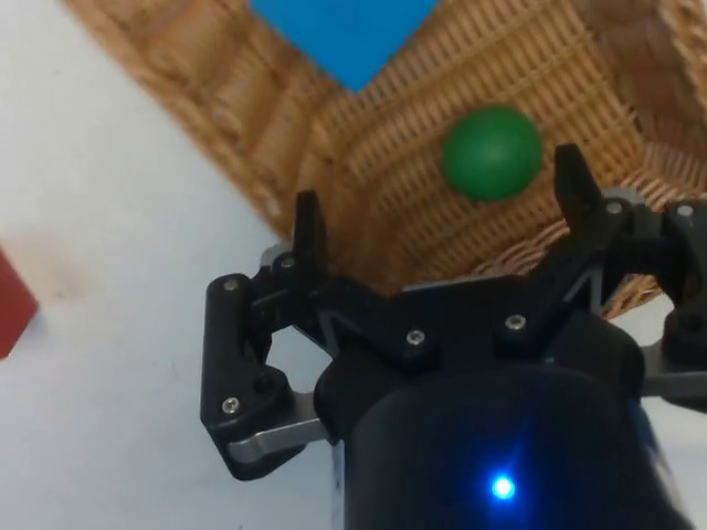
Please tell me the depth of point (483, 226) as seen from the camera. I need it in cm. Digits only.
35.2
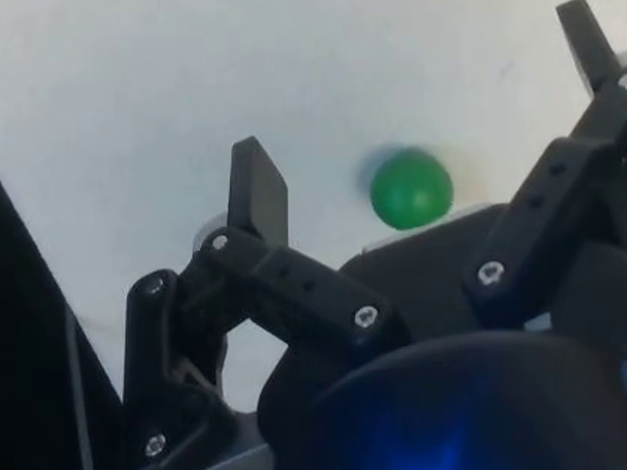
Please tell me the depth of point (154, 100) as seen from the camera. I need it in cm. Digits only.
49.3
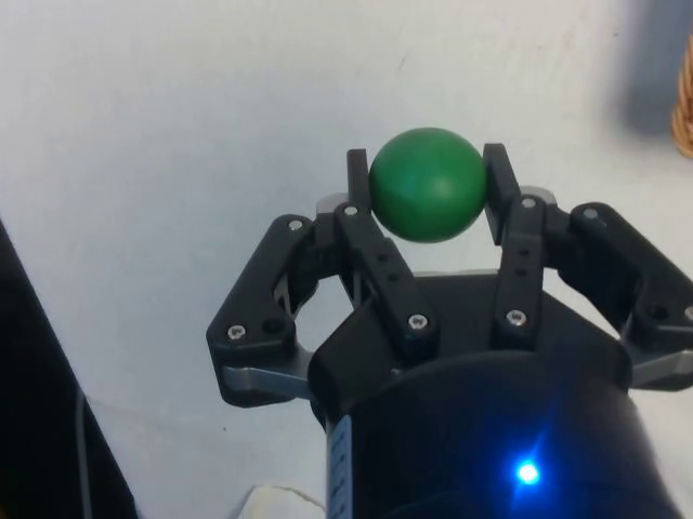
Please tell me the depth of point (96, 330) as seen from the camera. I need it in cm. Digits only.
56.1
